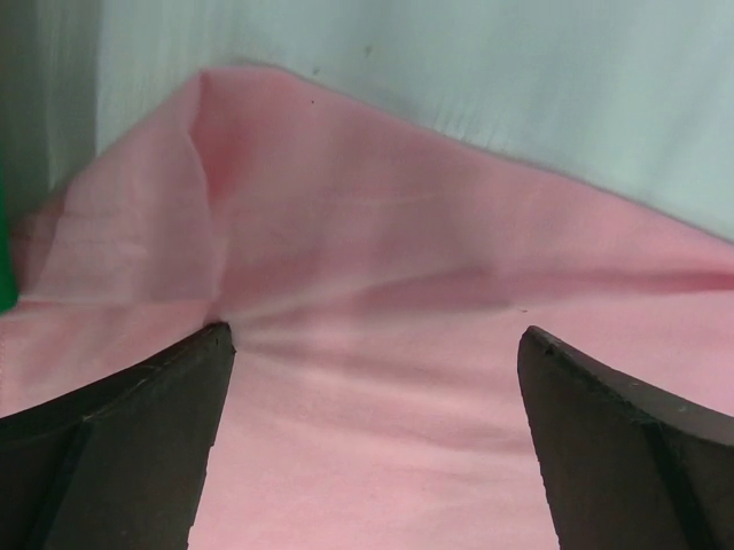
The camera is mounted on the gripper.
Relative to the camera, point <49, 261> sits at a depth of 13 centimeters.
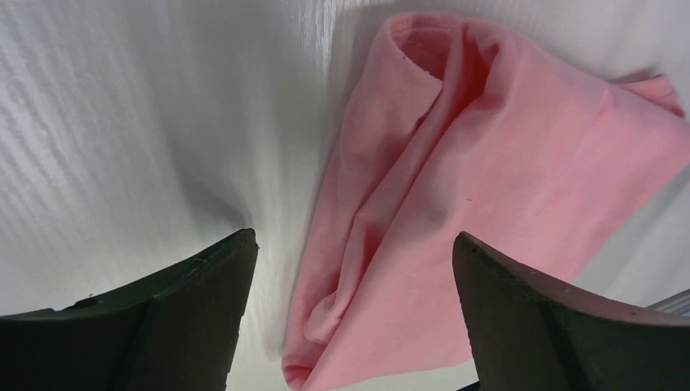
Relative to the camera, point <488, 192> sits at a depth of 16 centimeters.
